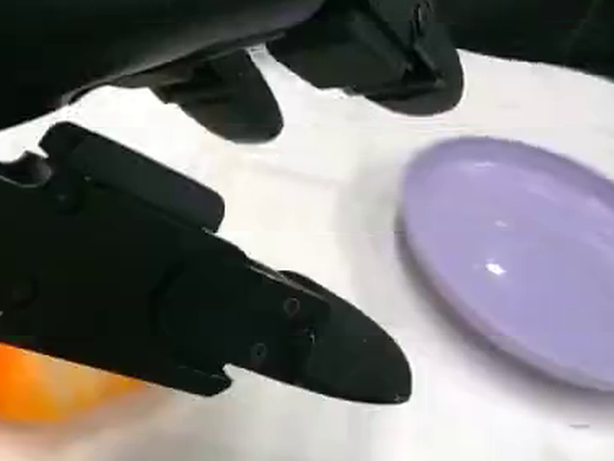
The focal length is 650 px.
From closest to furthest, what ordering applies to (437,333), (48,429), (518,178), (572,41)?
(48,429)
(437,333)
(518,178)
(572,41)

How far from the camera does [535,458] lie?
0.29 metres

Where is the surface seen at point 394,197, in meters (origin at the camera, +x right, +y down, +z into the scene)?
(0.056, -0.021, 0.405)

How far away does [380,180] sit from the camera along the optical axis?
0.41 meters

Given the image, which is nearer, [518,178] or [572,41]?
[518,178]

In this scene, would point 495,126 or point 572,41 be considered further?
point 572,41

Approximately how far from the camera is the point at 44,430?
0.803 ft

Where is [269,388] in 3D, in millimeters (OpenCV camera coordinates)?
(-16, 68, 282)

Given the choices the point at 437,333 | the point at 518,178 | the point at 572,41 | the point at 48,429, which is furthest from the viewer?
the point at 572,41

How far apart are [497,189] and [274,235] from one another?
0.16 m

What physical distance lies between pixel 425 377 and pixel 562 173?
204 mm

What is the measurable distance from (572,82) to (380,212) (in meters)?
0.35

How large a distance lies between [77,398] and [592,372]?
0.738 feet

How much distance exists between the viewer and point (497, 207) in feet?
1.34

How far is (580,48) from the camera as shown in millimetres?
790

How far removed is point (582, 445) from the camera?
0.30 meters

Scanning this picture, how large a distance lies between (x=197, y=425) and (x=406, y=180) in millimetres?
183

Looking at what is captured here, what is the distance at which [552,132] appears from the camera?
1.743 ft

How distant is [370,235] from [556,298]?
11.4 centimetres

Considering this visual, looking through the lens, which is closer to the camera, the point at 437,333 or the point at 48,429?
the point at 48,429

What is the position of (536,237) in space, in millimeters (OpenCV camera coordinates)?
(145, 4, 402)

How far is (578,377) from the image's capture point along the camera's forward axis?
0.991 feet

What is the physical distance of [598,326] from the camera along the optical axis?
0.36m
